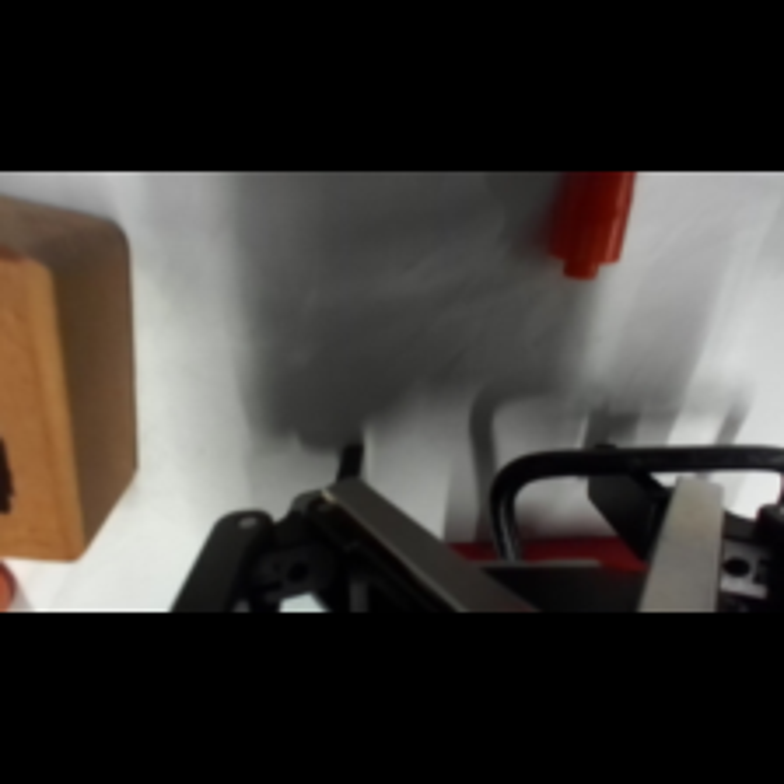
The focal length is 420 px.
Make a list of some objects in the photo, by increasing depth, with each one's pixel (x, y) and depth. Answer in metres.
brown wooden block: [68, 421], 0.103 m
red plastic object: [593, 211], 0.107 m
red plastic object: [610, 554], 0.174 m

